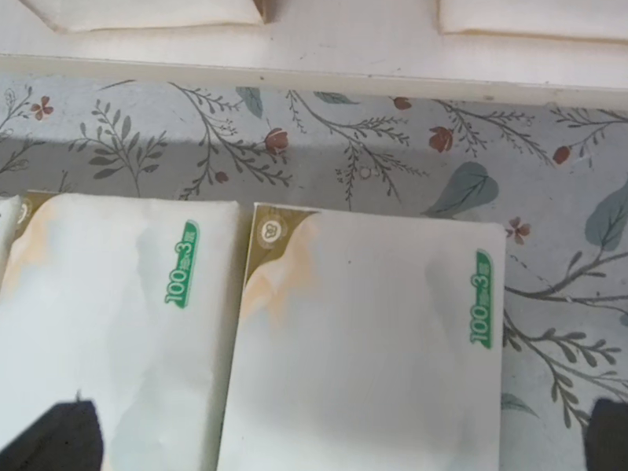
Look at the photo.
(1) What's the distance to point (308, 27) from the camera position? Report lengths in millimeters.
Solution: 186 mm from the camera.
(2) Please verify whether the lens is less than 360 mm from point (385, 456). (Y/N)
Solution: Y
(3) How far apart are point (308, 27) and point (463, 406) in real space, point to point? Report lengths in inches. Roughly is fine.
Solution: The distance is about 5 in.
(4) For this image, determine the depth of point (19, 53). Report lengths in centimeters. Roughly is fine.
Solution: It's about 21 cm away.
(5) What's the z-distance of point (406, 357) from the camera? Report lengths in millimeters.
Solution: Somewhere near 170 mm.
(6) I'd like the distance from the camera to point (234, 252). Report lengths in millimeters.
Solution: It's roughly 192 mm from the lens.
